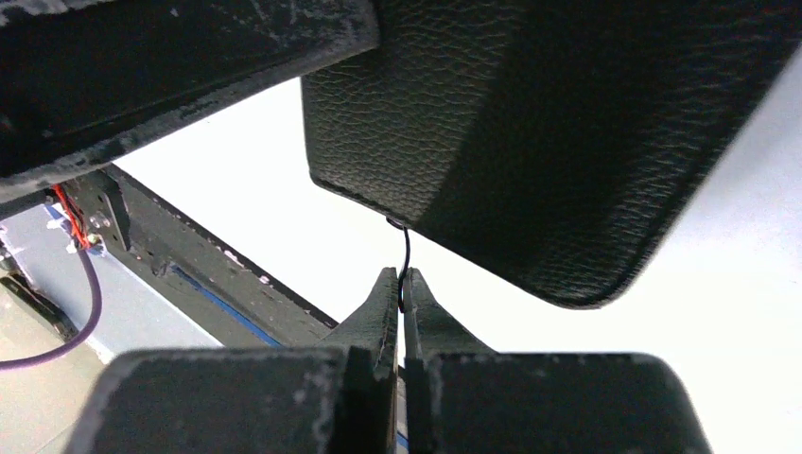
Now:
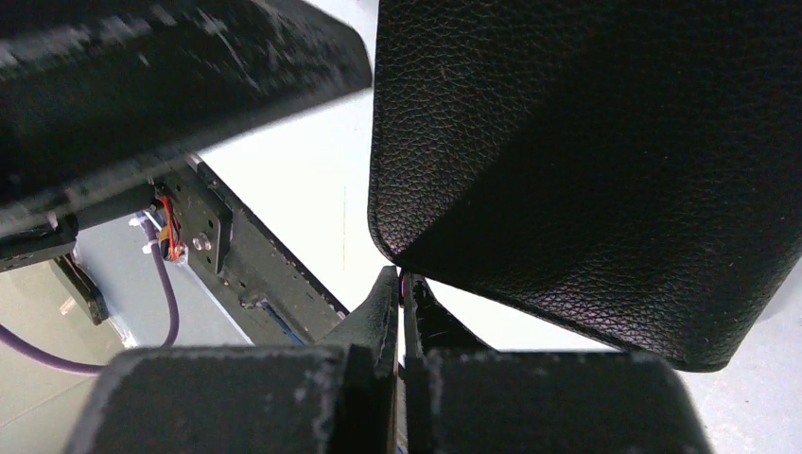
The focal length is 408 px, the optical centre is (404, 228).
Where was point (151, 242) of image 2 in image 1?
[73, 240]
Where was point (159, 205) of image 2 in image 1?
[54, 195]
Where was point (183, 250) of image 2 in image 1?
[98, 238]
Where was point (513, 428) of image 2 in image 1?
on the gripper
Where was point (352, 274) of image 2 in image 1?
[220, 208]
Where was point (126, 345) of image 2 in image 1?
[104, 360]
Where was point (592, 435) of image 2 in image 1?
on the gripper
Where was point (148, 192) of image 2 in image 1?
hidden
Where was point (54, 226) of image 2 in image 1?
out of view
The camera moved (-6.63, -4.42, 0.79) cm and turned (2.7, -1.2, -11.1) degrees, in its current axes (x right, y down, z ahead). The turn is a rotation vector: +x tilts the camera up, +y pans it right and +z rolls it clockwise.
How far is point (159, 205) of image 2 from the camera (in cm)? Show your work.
Same point in image 1: (54, 195)
Lens distortion: small
Corrected for the turn = (54, 195) rotated by (-2.7, 1.2, 11.1) degrees = (81, 150)
Shift in x = 81 - 159 = -78 px
Pixels from centre = 81 - 404 = -323 px
Depth = (focal length · move right - pixels from centre · move ahead) / shift = (408 · (-6.63) - (-323) · 0.79) / (-78) = (-2705.04 - (-255.17)) / (-78) = -2449.87 / (-78) = 31.4 cm
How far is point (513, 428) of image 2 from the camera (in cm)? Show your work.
Same point in image 1: it moves with the camera, so can't triangulate
Depth by eye ≈ 3.1 cm
